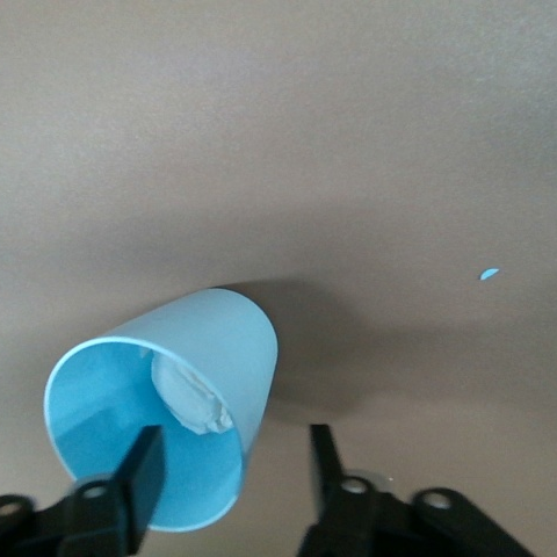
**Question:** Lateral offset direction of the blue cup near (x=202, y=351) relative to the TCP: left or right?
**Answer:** Left

